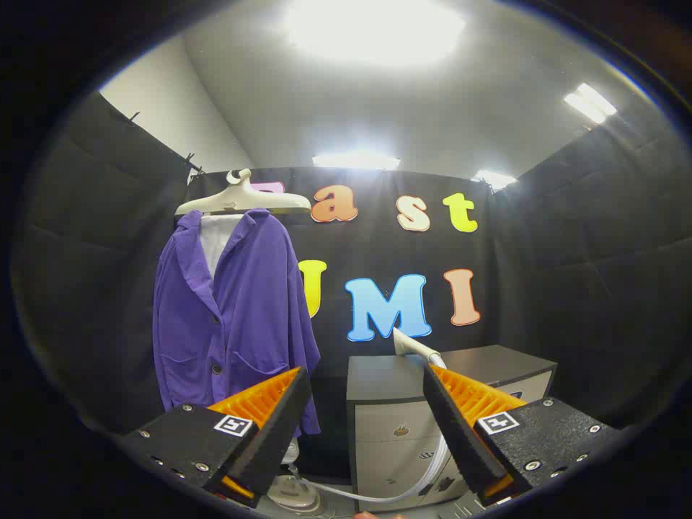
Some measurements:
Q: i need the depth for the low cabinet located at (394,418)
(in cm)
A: 35.3 centimeters.
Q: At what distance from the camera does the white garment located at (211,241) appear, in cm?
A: 48.2 centimeters.
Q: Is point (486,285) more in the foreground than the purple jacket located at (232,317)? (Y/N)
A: N.
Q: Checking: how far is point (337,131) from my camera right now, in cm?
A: 263.2 centimeters.
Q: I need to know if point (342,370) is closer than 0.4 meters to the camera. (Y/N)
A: N.
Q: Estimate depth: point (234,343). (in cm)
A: 39.5 centimeters.
